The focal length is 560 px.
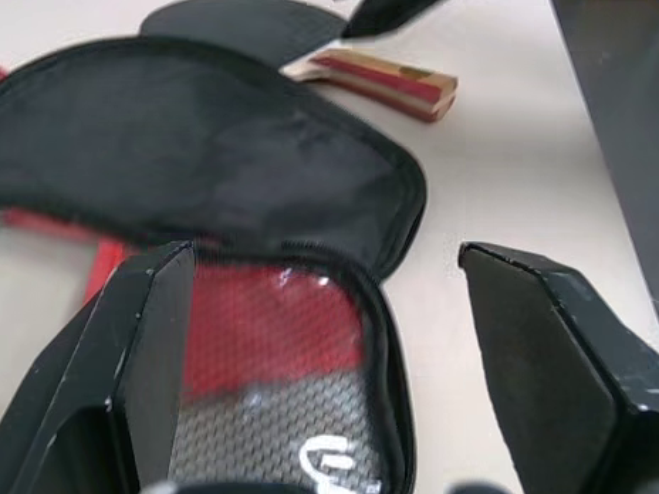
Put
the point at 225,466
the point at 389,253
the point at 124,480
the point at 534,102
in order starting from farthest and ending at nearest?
the point at 534,102 > the point at 389,253 > the point at 225,466 > the point at 124,480

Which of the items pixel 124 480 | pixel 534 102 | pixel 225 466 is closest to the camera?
pixel 124 480

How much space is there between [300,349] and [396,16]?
189 millimetres

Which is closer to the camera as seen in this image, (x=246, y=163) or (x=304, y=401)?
(x=304, y=401)

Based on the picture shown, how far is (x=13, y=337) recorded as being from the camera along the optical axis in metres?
0.22

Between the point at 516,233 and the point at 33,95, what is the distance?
300mm

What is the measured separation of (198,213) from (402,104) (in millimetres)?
162

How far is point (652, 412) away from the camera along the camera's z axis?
0.209 feet

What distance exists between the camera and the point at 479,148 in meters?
0.34

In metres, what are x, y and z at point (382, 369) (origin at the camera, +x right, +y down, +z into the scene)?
(0.020, 0.047, 0.221)

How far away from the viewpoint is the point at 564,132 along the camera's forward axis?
359 millimetres

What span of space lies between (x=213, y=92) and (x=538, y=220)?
0.706ft

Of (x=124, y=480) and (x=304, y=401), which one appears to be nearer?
(x=124, y=480)

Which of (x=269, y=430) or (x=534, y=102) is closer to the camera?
(x=269, y=430)

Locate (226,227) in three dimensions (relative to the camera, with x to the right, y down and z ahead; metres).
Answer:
(-0.050, -0.009, 0.271)

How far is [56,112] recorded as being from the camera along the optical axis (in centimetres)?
32.8

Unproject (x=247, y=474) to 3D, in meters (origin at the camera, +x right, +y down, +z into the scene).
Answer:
(-0.028, 0.077, 0.191)

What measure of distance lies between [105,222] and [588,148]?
28.2 centimetres

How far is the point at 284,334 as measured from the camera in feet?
0.75

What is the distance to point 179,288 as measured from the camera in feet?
0.29

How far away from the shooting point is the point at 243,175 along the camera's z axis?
0.30 meters

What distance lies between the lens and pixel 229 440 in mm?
198

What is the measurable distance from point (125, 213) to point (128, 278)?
0.21 meters
